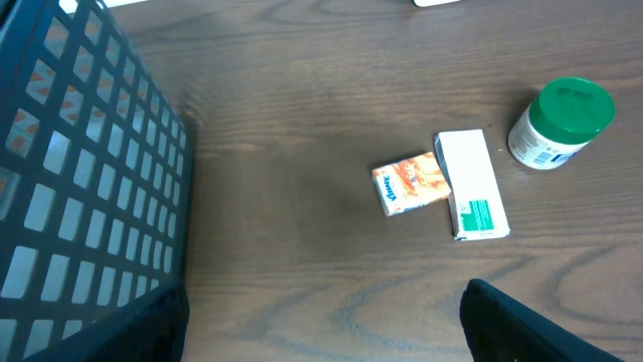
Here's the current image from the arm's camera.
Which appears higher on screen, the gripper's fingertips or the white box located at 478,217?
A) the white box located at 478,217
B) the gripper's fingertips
A
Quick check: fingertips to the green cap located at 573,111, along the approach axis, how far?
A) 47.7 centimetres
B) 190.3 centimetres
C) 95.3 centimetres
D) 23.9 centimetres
D
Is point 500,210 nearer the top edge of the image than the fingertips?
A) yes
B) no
A
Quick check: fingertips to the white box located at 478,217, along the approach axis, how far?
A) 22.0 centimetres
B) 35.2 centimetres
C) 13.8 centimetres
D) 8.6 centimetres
A
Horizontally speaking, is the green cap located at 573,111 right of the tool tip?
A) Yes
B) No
A
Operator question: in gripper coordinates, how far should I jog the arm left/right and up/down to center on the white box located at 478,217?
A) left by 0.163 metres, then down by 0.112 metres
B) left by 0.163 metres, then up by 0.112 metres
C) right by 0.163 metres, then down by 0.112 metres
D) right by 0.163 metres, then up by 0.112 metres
C
